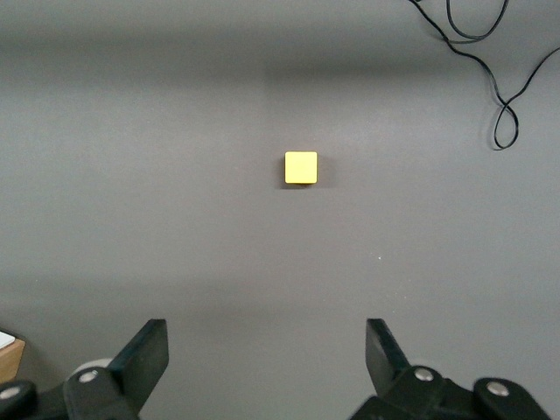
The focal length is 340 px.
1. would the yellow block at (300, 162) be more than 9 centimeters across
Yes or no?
no
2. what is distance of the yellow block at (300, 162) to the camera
543 millimeters.
